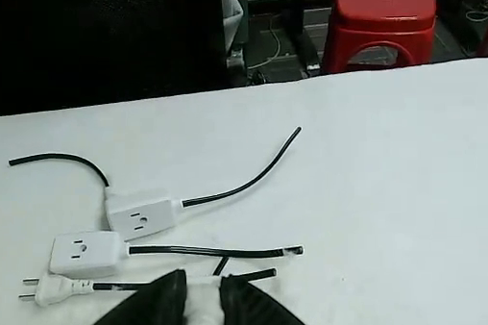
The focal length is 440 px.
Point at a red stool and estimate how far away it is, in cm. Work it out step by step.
Position in the image: (380, 28)
Endpoints: (328, 34), (433, 34)
Span in the image = 433 − 328 = 105 px
Actual span ≈ 27.7 cm
Depth = focal length × actual span ÷ span in the image = 440 × 27.7 ÷ 105 = 116.1 cm
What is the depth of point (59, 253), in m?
0.31
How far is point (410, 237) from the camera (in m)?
0.32
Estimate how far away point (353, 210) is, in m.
0.34
